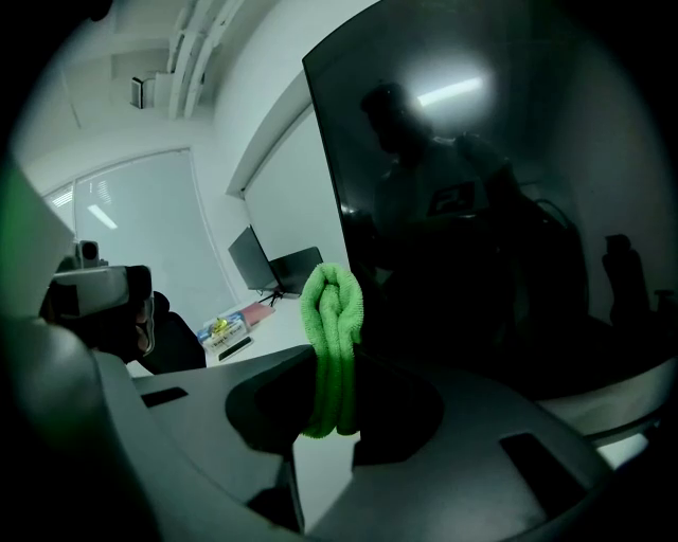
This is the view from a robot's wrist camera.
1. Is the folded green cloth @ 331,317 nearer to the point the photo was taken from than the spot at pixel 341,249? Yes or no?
yes
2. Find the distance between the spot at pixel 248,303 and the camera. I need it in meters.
roughly 1.190 m
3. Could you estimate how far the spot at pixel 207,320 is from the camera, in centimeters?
roughly 109.3 cm
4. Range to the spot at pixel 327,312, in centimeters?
roughly 10.0 cm
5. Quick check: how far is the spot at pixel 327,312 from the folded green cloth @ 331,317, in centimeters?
roughly 0.3 cm
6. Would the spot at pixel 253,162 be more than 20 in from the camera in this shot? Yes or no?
yes
